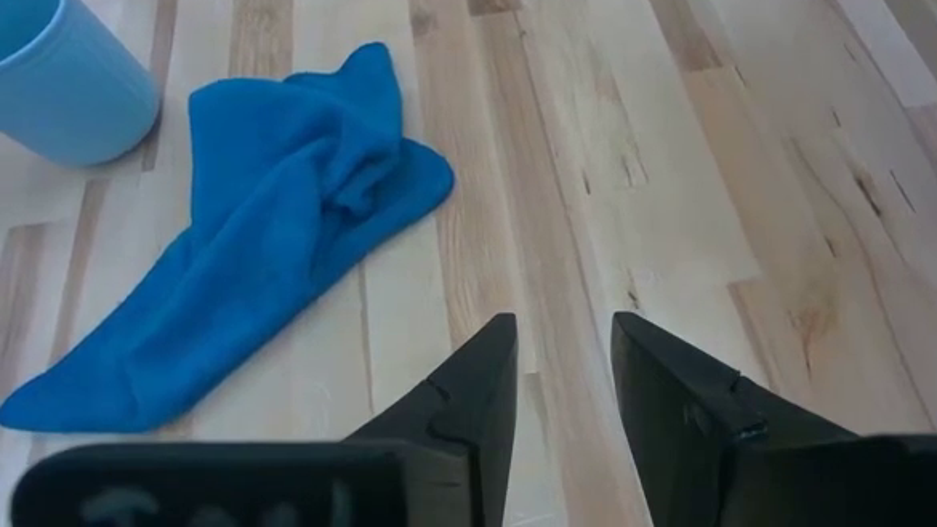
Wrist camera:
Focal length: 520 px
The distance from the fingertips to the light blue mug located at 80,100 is 33.3 centimetres.
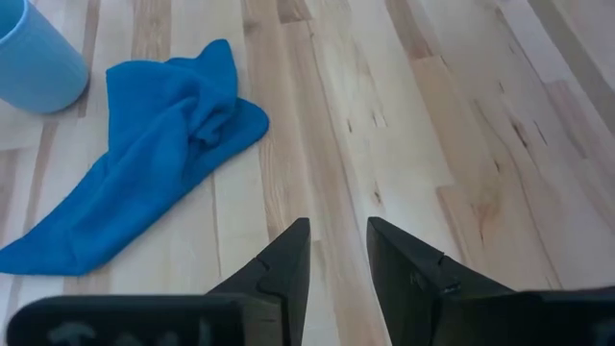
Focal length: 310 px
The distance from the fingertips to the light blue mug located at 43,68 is 33.5 centimetres.
